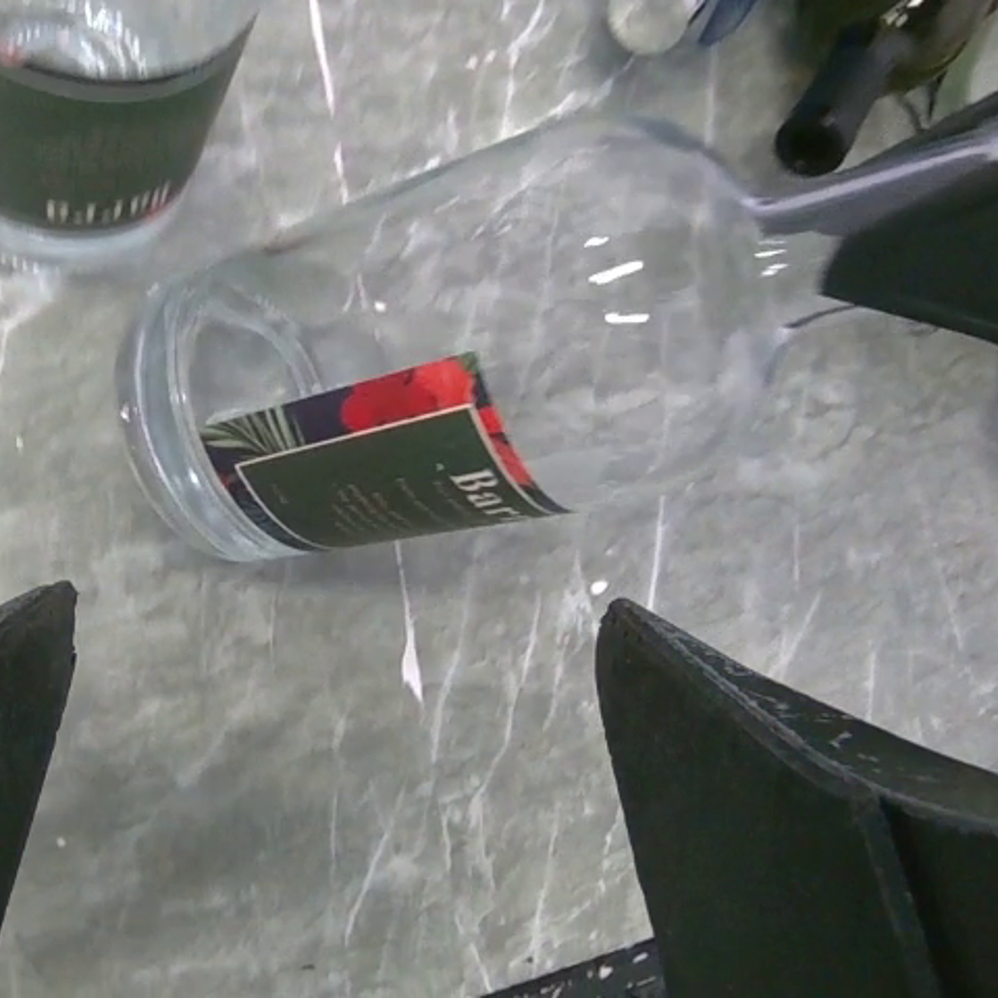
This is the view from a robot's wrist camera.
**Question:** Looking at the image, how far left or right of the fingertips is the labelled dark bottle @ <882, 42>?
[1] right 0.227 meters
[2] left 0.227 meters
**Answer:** [1]

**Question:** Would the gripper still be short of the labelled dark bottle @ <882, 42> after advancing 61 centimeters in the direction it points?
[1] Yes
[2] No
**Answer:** [2]

